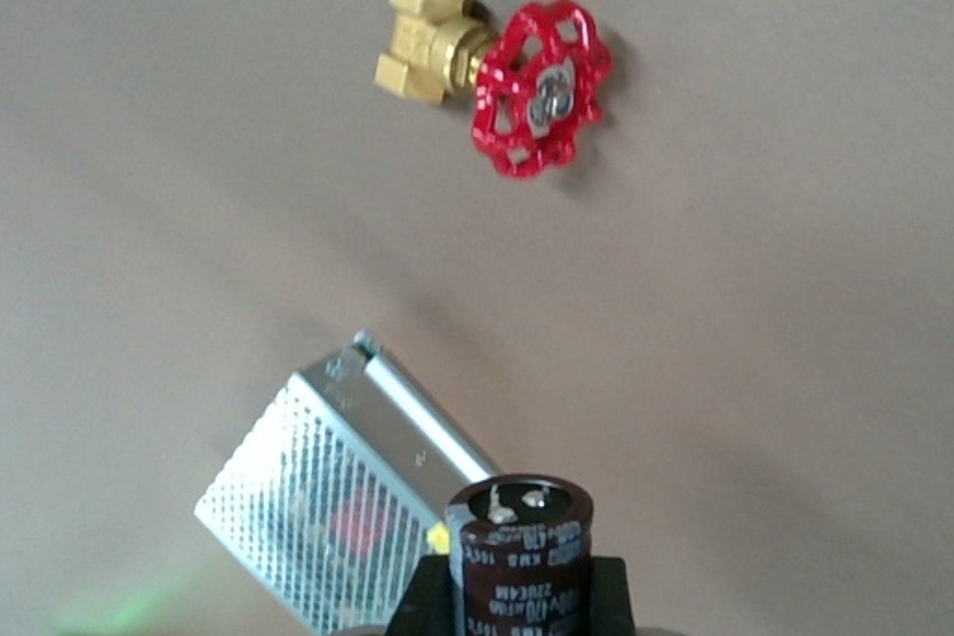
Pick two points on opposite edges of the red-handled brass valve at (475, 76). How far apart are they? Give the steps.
Real size ≈ 7.1 cm
Endpoints: (378, 59), (594, 97)
Size in pixels = sqrt((594 - 378)^2 + (97 - 59)^2) = 219 px
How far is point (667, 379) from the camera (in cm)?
25.8
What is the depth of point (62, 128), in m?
0.322
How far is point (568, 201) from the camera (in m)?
0.247
